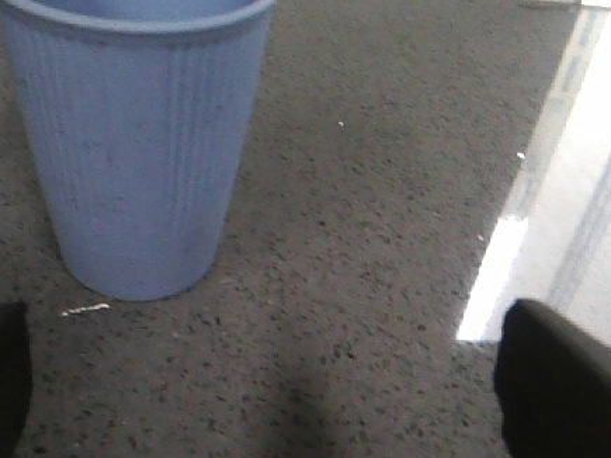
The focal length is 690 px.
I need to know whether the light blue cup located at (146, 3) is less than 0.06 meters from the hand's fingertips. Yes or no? no
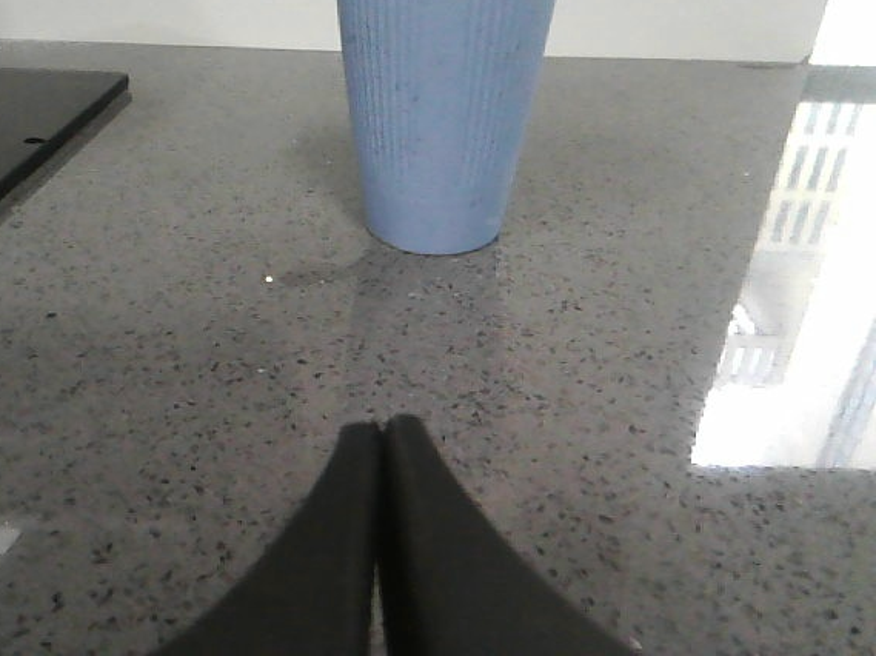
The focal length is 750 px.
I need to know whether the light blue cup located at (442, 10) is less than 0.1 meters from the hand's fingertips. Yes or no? no
